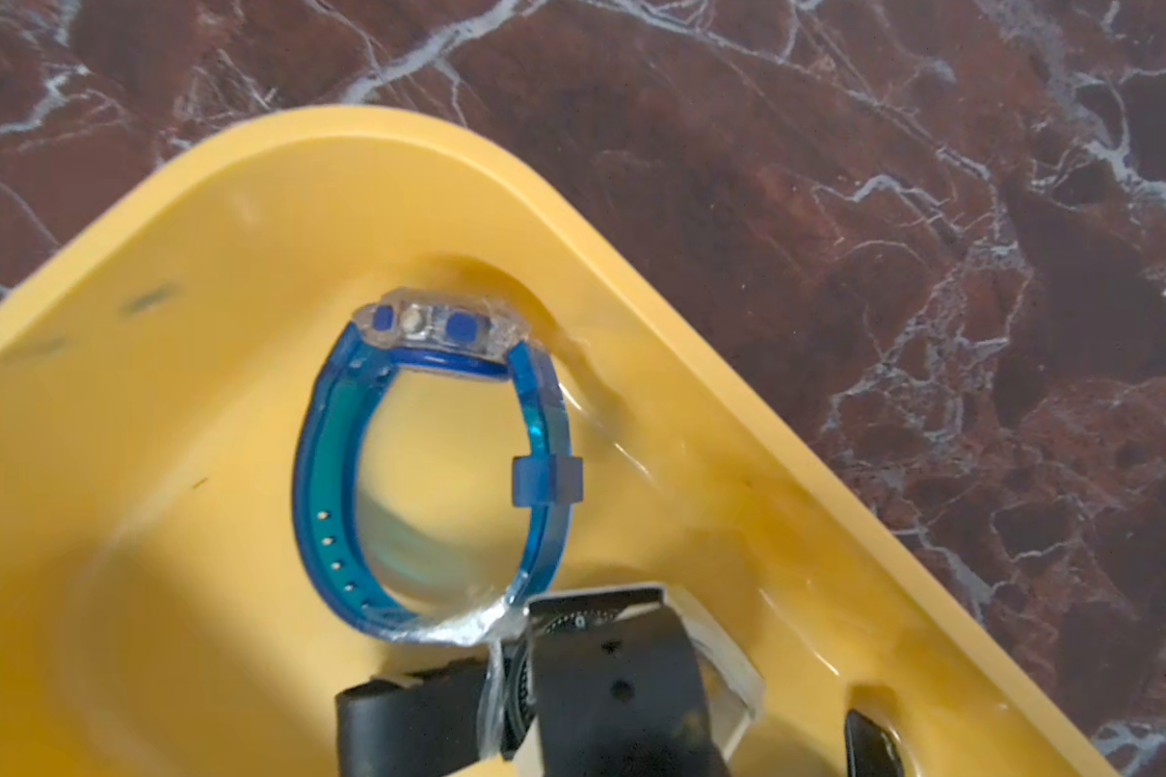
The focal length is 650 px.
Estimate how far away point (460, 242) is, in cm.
14.8
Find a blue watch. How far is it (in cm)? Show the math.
Location: (416, 331)
Opposite edges: (297, 450), (582, 491)
Span in the image = √((582 - 297)² + (491 - 450)²) = 288 px
Physical span ≈ 6.8 cm
Distance from the camera = focal length × physical span / span in the image = 650 × 6.8 / 288 = 15.3 cm
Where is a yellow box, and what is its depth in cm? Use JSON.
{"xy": [44, 656], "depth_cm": 14.8}
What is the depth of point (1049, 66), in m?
0.212
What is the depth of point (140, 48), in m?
0.177
